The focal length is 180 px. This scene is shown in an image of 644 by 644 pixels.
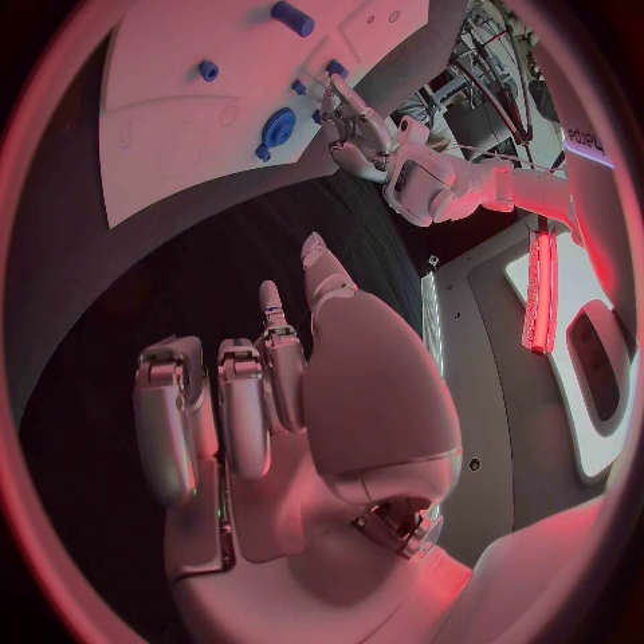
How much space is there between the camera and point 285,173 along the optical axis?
39.8 cm

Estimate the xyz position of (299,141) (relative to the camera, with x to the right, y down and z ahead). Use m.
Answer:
(-0.036, -0.299, 0.301)

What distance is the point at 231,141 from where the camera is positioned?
0.578 ft

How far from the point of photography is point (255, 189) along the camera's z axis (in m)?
0.356

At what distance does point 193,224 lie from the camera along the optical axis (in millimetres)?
259

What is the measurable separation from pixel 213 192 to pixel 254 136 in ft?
0.334

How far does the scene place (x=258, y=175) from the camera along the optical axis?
0.312 metres

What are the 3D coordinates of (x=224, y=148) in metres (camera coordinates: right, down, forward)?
(-0.122, -0.184, 0.178)

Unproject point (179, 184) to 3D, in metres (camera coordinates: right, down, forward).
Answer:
(-0.174, -0.139, 0.162)

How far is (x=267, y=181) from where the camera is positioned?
36.7 cm

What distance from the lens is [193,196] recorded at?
20.9 centimetres

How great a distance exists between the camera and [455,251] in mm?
2087

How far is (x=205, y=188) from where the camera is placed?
21.9 cm
